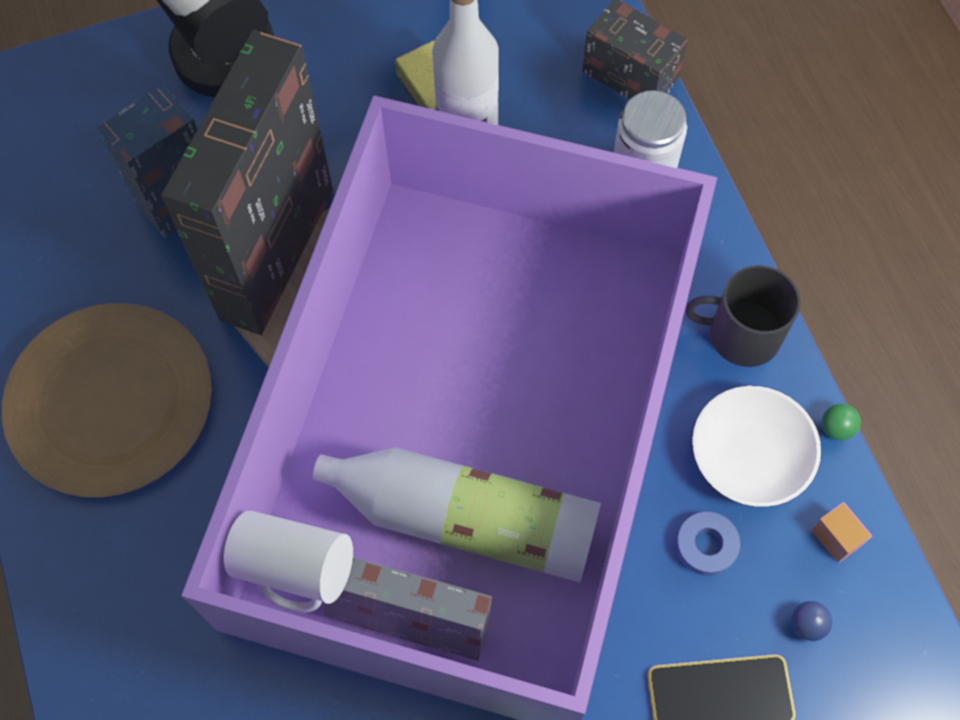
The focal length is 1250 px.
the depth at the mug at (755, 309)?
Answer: I'd say 1.51 m.
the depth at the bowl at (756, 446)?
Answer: I'd say 1.44 m.
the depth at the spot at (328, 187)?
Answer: I'd say 1.56 m.
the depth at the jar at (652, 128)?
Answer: I'd say 1.48 m.
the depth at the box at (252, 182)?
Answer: I'd say 1.31 m.
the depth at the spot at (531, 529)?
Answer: I'd say 1.31 m.
